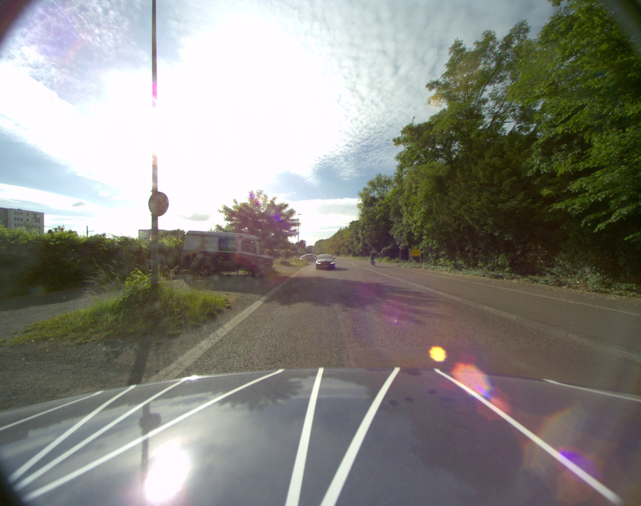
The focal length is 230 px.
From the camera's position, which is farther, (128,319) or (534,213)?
(534,213)

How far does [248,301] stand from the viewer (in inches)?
310

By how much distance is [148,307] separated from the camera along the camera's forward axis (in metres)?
4.90

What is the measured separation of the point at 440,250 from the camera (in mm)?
19452

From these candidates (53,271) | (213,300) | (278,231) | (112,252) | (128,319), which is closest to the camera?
(128,319)

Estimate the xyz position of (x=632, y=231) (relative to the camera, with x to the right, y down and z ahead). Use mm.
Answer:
(9845, -746, 7137)

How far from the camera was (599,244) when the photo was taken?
7.58m

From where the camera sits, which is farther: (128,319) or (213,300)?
(213,300)

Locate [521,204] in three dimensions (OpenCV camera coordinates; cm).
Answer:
(760, -192, 855)

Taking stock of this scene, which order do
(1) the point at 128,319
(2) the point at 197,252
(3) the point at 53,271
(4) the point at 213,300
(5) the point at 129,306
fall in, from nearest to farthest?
(1) the point at 128,319 → (5) the point at 129,306 → (4) the point at 213,300 → (3) the point at 53,271 → (2) the point at 197,252

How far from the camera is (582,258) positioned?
8025mm

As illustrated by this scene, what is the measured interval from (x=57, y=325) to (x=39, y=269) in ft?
17.2

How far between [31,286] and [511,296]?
1584 centimetres

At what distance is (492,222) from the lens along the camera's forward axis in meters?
8.85

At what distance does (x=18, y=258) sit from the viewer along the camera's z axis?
6.91 metres

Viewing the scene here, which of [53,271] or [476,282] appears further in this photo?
[476,282]

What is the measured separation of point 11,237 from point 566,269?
19.5 meters

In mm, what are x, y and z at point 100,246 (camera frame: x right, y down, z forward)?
(-9188, -356, 9360)

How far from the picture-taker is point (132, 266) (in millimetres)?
11227

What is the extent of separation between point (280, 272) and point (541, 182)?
51.3 feet

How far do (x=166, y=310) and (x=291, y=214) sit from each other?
40.4 ft

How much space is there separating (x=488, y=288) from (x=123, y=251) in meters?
16.3

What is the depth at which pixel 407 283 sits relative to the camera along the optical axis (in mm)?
11773
